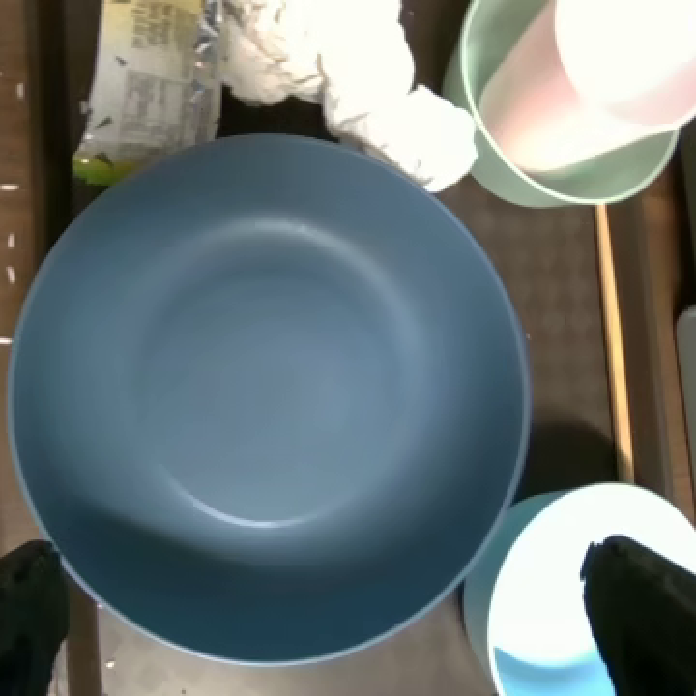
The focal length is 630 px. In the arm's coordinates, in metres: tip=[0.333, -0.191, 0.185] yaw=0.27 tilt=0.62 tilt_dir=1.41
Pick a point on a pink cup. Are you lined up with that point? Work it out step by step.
Pink cup: pixel (602, 78)
Where the gripper would land, going straight down: (195, 467)
Offset right in the image ≈ 0.145 m
Offset up in the image ≈ 0.156 m
Image right, in the arm's axes = (cos(yaw), sin(yaw)) = (cos(0.27), sin(0.27)) = (0.964, 0.267)
Image up, in the arm's axes = (-sin(yaw), cos(yaw)) = (-0.267, 0.964)
Move = offset right × image right + offset up × image up = 0.145 × (0.964, 0.267) + 0.156 × (-0.267, 0.964) = (0.098, 0.189) m
Target = tip + move = (0.333, -0.191) + (0.098, 0.189) = (0.431, -0.002) m
Distance to move = √(0.098² + 0.189²) = 0.213 m
Lined up (within 0.02 m)? 0.213 ≥ 0.02, so no
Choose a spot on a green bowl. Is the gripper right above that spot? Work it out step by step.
Green bowl: pixel (611, 176)
Where the gripper would land, going straight down: (195, 467)
Offset right in the image ≈ 0.187 m
Offset up in the image ≈ 0.137 m
Image right, in the arm's axes = (cos(yaw), sin(yaw)) = (cos(0.27), sin(0.27)) = (0.964, 0.267)
Image up, in the arm's axes = (-sin(yaw), cos(yaw)) = (-0.267, 0.964)
Move = offset right × image right + offset up × image up = 0.187 × (0.964, 0.267) + 0.137 × (-0.267, 0.964) = (0.144, 0.182) m
Target = tip + move = (0.333, -0.191) + (0.144, 0.182) = (0.477, -0.009) m
Distance to move = √(0.144² + 0.182²) = 0.232 m
Lined up (within 0.02 m)? 0.232 ≥ 0.02, so no
